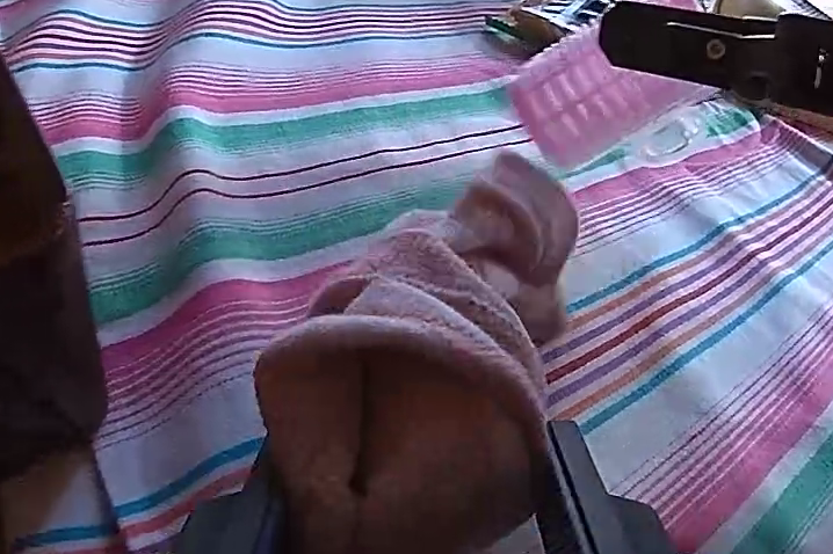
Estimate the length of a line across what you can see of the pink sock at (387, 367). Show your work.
Real size ≈ 4.3 cm
Edges: (264, 349), (544, 392)
Size in pixels = √((544 − 264)² + (392 − 349)²) = 283 px
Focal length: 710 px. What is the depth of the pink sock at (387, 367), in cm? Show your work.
Distance from the camera = focal length × real size / size in pixels = 710 × 4.3 / 283 = 10.8 cm
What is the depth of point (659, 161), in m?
0.27
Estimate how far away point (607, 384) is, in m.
0.18
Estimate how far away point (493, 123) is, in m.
0.26
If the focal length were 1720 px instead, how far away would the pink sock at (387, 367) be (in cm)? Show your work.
Distance from the camera = focal length × real size / size in pixels = 1720 × 4.3 / 283 = 26.1 cm
